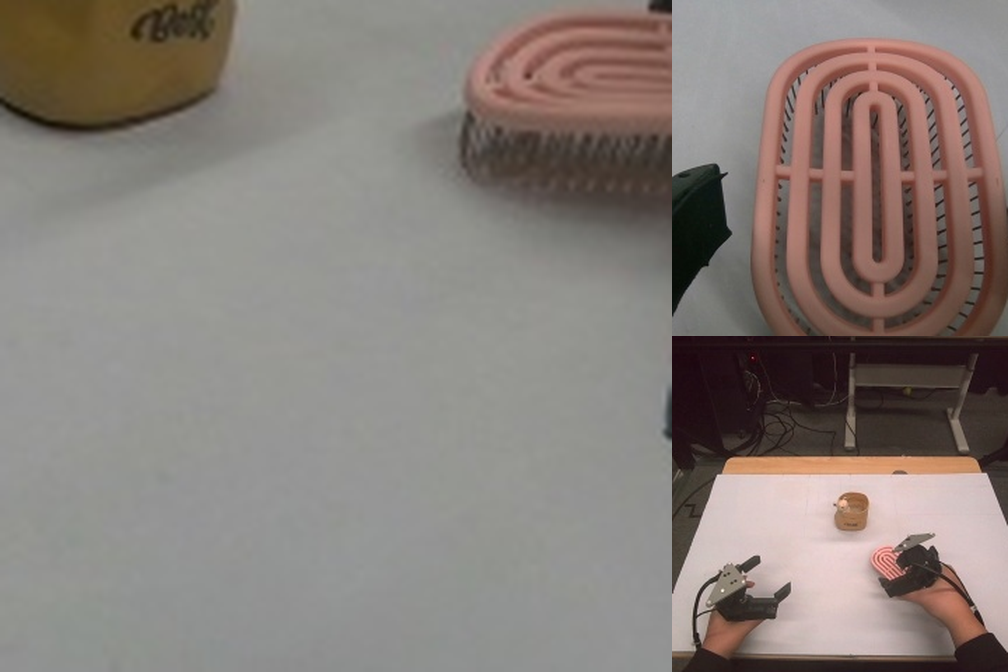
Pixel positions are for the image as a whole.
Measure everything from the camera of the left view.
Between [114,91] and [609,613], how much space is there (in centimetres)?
19.2

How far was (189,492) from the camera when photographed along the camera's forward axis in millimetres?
192

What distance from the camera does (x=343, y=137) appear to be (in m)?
0.327

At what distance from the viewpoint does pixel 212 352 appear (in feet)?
0.743

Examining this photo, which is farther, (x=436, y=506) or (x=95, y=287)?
(x=95, y=287)

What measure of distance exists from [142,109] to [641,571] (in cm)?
19.0

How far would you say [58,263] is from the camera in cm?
24.2

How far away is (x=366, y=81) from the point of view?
1.194ft

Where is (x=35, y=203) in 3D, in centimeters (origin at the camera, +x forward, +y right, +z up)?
(26.2, -8.0, 3.6)

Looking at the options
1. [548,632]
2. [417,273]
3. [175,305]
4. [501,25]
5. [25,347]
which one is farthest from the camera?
[501,25]

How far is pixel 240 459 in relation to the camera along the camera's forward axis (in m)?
0.202

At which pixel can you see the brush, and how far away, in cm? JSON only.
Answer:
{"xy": [627, 95], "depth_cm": 30.8}

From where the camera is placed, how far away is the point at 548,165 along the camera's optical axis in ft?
1.052

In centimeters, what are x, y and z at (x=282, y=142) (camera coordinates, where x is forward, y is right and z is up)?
(31.5, -1.7, 6.0)

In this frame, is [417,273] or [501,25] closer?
[417,273]

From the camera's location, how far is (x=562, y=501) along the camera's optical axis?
21.2 centimetres

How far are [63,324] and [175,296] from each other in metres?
0.030

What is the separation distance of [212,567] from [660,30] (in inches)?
9.39
